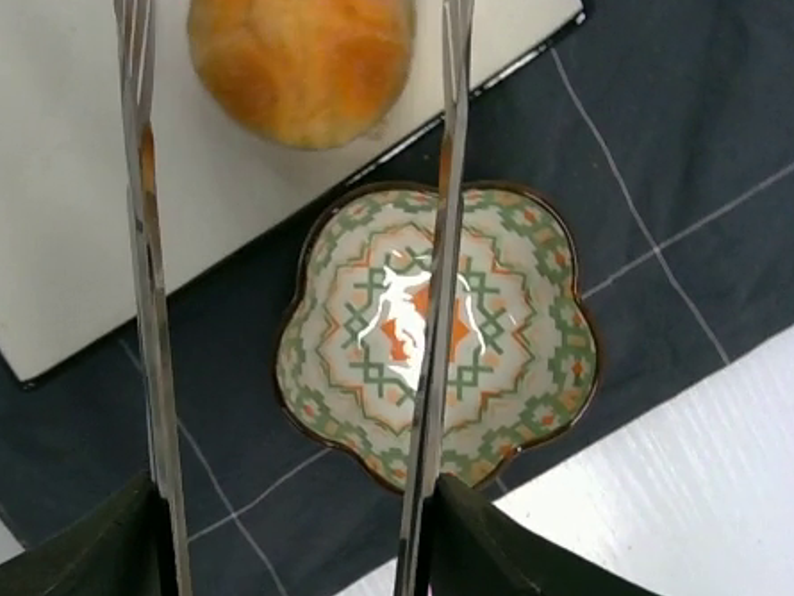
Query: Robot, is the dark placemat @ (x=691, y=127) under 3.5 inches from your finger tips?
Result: no
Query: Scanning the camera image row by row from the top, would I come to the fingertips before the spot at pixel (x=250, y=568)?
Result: yes
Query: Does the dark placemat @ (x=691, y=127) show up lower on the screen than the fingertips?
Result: no
